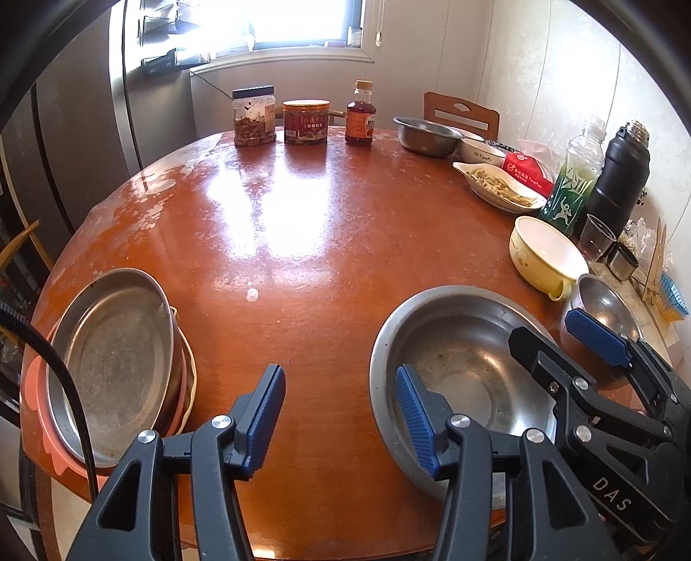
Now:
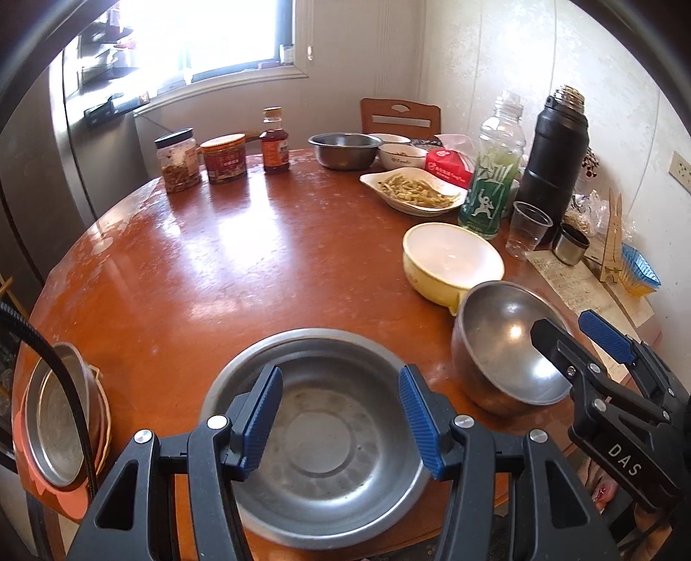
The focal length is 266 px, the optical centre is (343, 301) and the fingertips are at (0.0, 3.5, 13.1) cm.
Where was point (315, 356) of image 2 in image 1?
[464, 315]
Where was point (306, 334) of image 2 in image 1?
[462, 291]
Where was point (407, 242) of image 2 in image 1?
[519, 228]
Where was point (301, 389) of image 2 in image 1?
[444, 349]
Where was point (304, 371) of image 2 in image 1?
[449, 331]
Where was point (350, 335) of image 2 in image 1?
[500, 297]
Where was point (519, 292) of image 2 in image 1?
[609, 291]
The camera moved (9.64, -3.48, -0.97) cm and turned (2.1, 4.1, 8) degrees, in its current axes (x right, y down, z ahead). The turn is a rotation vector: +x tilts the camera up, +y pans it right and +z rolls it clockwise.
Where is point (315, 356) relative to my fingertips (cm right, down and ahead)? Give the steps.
Match in image 1: (464, 315)
Lens distortion: too large to triangulate
Depth by eye ≈ 19.1 cm
Right of the camera = (x - centre x) * depth / focal length = (315 - 343) * 19.1 / 266 = -2.0 cm
Down from the camera = (y - centre y) * depth / focal length = (356 - 301) * 19.1 / 266 = 3.9 cm
Offset = (right, down, depth) - fingertips = (-2.0, 3.9, 19.1) - (0.0, 3.5, 13.1) = (-2.0, 0.4, 6.0) cm
Between the fingers? no
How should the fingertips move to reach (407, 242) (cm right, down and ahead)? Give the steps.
Match in image 1: (519, 228)
Lens distortion: too large to triangulate
Depth by eye ≈ 26.7 cm
Right of the camera ≈ 6.8 cm
Down from the camera ≈ -6.2 cm
Offset = (right, down, depth) - fingertips = (6.8, -6.2, 26.7) - (0.0, 3.5, 13.1) = (6.8, -9.7, 13.6) cm
Between the fingers? no
